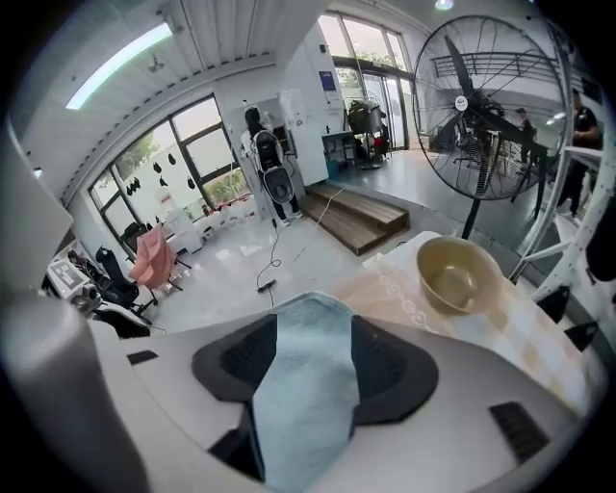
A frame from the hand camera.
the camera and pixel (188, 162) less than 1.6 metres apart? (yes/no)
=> No.
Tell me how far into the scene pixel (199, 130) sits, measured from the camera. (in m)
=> Around 1.90 metres.
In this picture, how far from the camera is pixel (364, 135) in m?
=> Around 2.58 metres.
